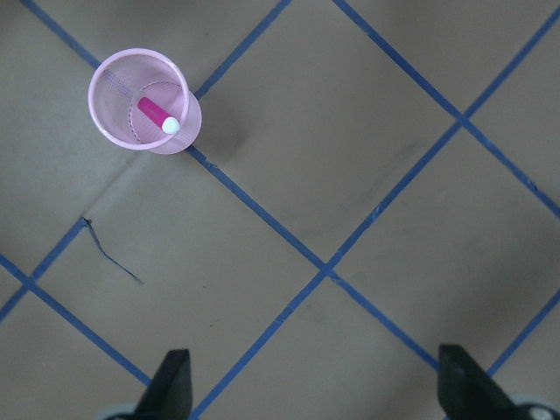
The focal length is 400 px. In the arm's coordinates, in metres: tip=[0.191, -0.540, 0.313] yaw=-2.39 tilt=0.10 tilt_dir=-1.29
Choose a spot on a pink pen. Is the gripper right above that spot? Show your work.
Pink pen: pixel (170, 126)
Going straight down, the gripper lands at: (280, 259)
Error right in the picture ≈ -0.099 m
Error up in the picture ≈ 0.133 m
Picture right, in the arm's axes = (cos(yaw), sin(yaw)) = (cos(-2.39), sin(-2.39)) = (-0.731, -0.683)
Picture up, in the arm's axes = (-sin(yaw), cos(yaw)) = (0.683, -0.731)
Move = error right × picture right + error up × picture up = -0.099 × (-0.731, -0.683) + 0.133 × (0.683, -0.731) = (0.163, -0.030) m
Target = tip + move = (0.191, -0.540) + (0.163, -0.030) = (0.354, -0.570) m
Length of the move = √(0.163² + (-0.030)²) = 0.166 m
Lined up (within 0.02 m)? 0.166 ≥ 0.02, so no
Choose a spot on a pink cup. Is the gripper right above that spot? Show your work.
Pink cup: pixel (133, 74)
Going straight down, the gripper lands at: (280, 259)
Error right in the picture ≈ -0.145 m
Error up in the picture ≈ 0.195 m
Picture right, in the arm's axes = (cos(yaw), sin(yaw)) = (cos(-2.39), sin(-2.39)) = (-0.731, -0.683)
Picture up, in the arm's axes = (-sin(yaw), cos(yaw)) = (0.683, -0.731)
Move = error right × picture right + error up × picture up = -0.145 × (-0.731, -0.683) + 0.195 × (0.683, -0.731) = (0.239, -0.044) m
Target = tip + move = (0.191, -0.540) + (0.239, -0.044) = (0.430, -0.584) m
Length of the move = √(0.239² + (-0.044)²) = 0.243 m
Lined up (within 0.02 m)? 0.243 ≥ 0.02, so no
